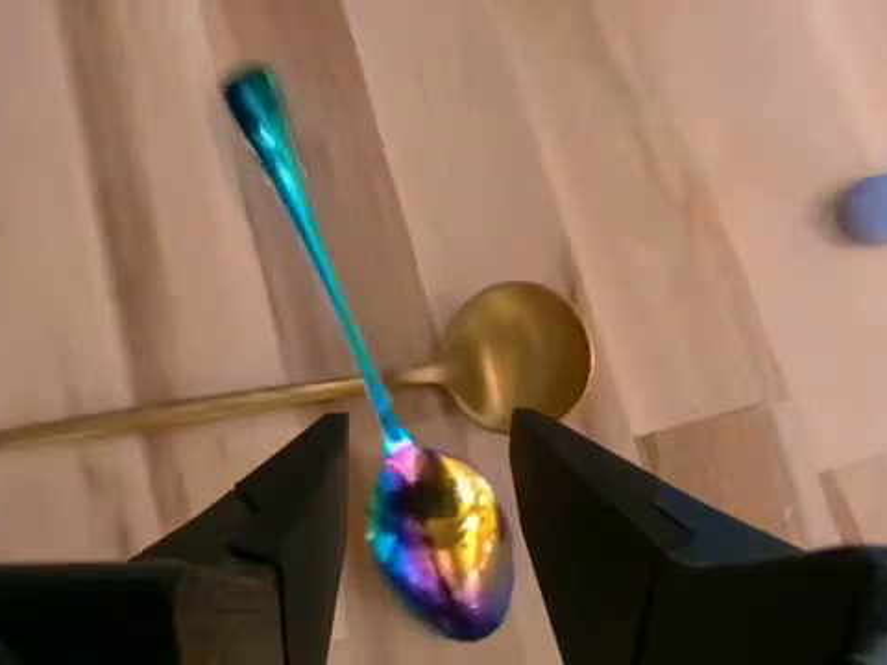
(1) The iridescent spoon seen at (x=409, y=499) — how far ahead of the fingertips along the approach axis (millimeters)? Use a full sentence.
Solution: Along the gripper's pointing direction, the iridescent spoon seen at (x=409, y=499) lies ahead of the fingertips by 27 millimeters.
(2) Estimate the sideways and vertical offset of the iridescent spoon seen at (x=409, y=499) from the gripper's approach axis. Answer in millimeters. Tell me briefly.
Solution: Move 2 millimeters left and 33 millimeters down.
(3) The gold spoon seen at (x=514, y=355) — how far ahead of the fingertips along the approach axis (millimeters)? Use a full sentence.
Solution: Along the gripper's pointing direction, the gold spoon seen at (x=514, y=355) lies ahead of the fingertips by 46 millimeters.
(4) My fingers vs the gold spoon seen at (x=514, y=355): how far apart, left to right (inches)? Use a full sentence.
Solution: The off-center distance of the gold spoon seen at (x=514, y=355) from the gripper centerline is 1.0 inches right.
